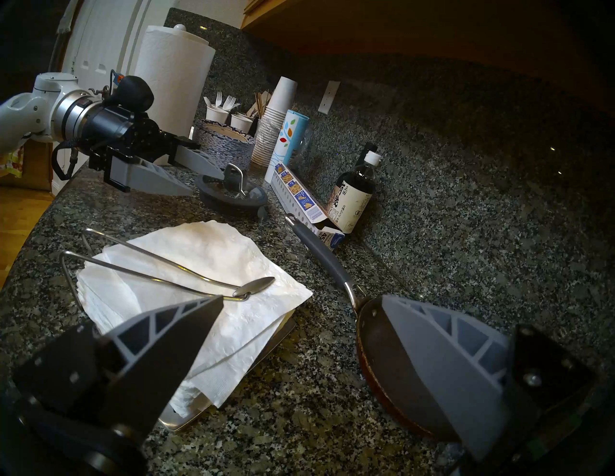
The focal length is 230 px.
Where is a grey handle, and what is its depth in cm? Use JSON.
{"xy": [310, 240], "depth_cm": 35.6}
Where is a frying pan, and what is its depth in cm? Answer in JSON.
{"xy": [387, 369], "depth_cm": 26.4}
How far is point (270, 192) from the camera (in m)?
0.639
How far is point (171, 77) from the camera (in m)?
0.426
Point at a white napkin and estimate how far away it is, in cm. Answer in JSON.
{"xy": [212, 248], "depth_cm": 27.4}
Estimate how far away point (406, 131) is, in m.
0.498
